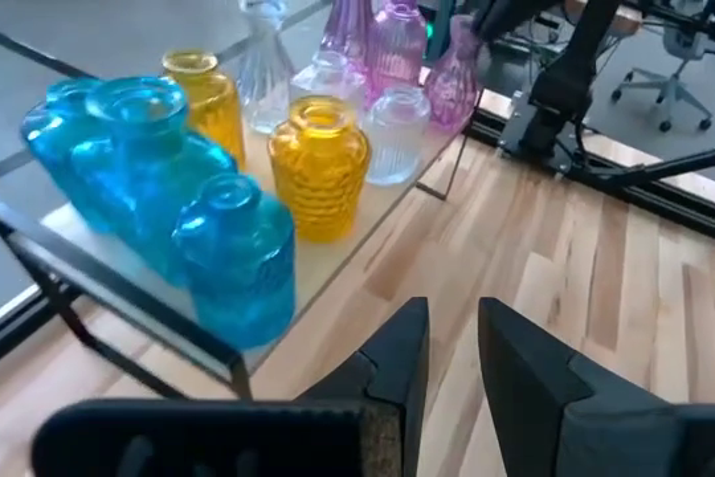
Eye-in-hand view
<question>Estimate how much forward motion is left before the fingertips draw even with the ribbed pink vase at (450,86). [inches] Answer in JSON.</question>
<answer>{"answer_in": 14.9}</answer>
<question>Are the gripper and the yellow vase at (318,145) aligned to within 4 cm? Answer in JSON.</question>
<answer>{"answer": false}</answer>
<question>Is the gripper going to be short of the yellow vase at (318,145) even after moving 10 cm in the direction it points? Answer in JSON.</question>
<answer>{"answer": true}</answer>
